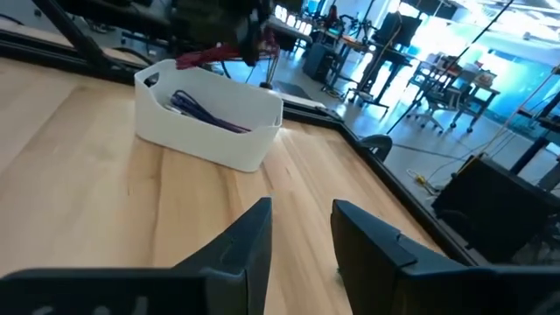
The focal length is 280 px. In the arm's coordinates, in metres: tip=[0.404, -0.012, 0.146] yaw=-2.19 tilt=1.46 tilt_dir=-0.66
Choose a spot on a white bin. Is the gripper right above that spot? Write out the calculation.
White bin: pixel (241, 104)
Going straight down, the gripper lands: below the picture
Offset right in the picture: about -0.044 m
Offset up in the picture: about 0.380 m
Picture right, in the arm's axes = (cos(yaw), sin(yaw)) = (cos(-2.19), sin(-2.19)) = (-0.580, -0.814)
Picture up, in the arm's axes = (-sin(yaw), cos(yaw)) = (0.814, -0.580)
Move = offset right * picture right + offset up * picture up = -0.044 * (-0.580, -0.814) + 0.380 * (0.814, -0.580) = (0.335, -0.185) m
Target = tip + move = (0.404, -0.012) + (0.335, -0.185) = (0.739, -0.197) m
Distance to move = sqrt(0.335^2 + (-0.185)^2) = 0.383 m
Lined up (within 0.02 m)? 0.383 >= 0.02, so no
